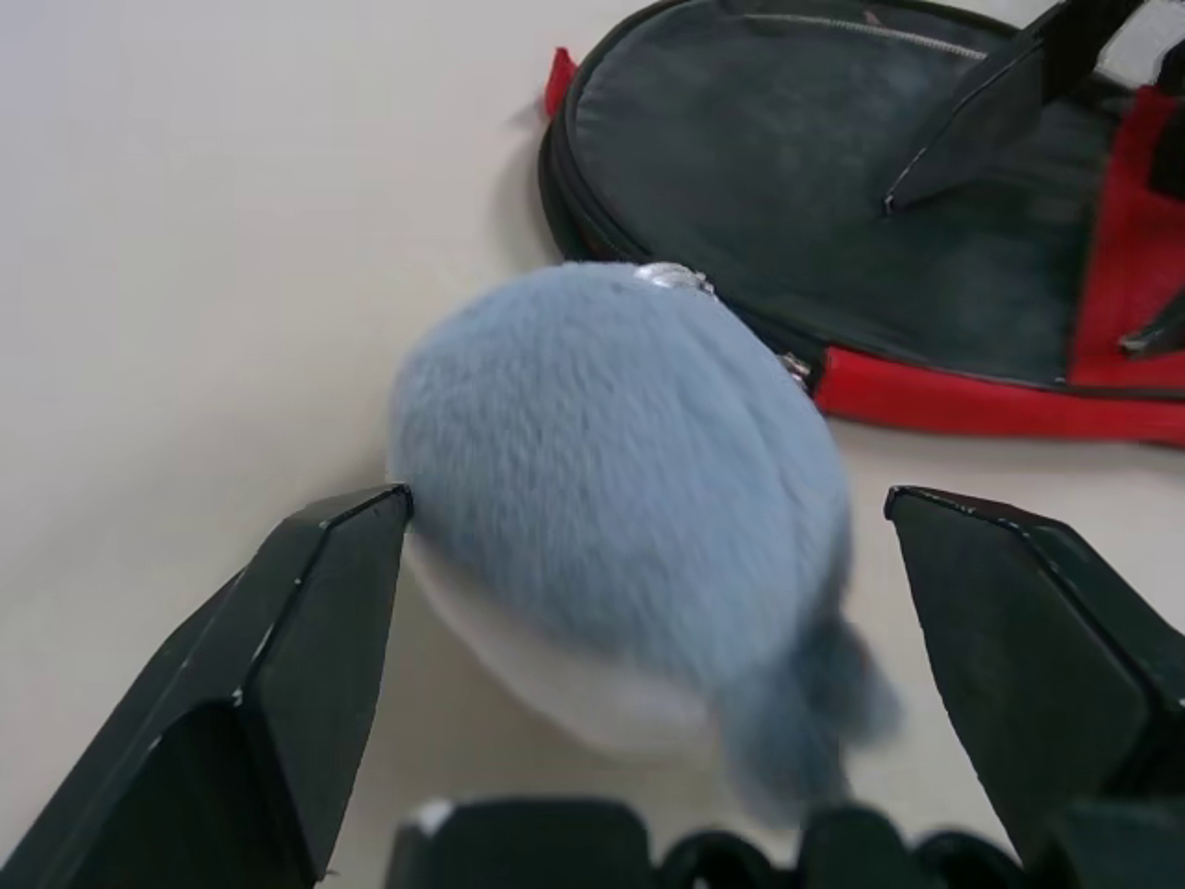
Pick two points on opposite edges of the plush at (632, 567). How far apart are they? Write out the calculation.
Real size ≈ 5.8 cm
Edges: (501, 684), (814, 406)
Size in pixels = √((814 − 501)² + (684 − 406)²) = 419 px
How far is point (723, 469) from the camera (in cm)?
8.9
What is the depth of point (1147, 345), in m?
0.164
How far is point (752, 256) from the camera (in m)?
0.181
